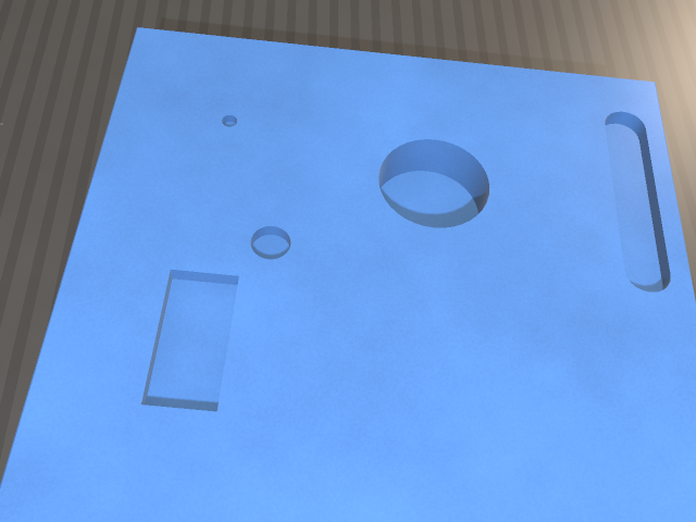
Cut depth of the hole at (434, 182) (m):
0.017
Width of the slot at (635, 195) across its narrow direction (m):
0.015
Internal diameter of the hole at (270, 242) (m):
0.012
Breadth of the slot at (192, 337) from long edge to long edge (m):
0.020
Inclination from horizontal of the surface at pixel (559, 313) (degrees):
0
